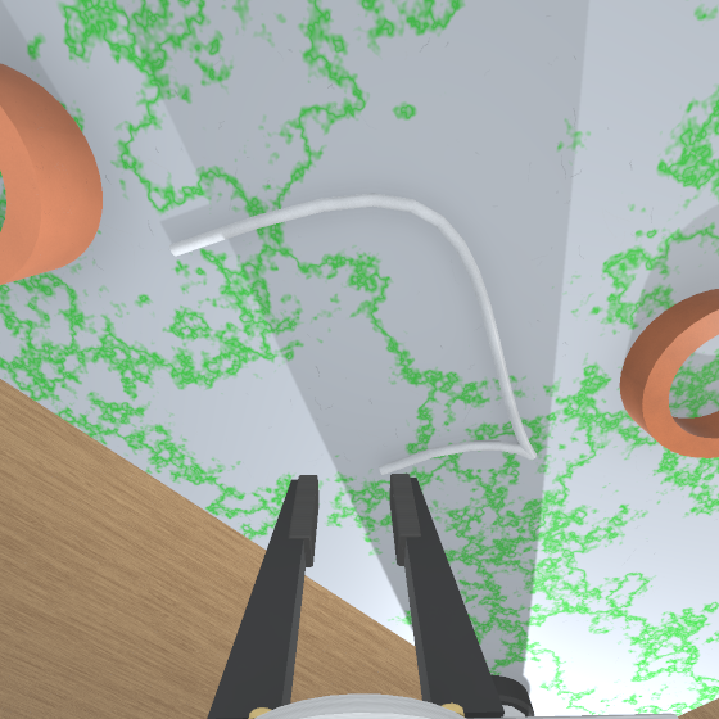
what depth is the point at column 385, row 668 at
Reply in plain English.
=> Its depth is about 1.41 m.
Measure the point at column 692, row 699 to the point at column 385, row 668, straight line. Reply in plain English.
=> Around 1.26 m, point to point.
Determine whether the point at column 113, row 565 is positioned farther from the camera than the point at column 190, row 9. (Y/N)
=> Y
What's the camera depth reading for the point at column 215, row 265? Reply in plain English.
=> Roughly 0.24 m from the viewpoint.
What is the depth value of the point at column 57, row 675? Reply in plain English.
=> It's 1.44 m away.
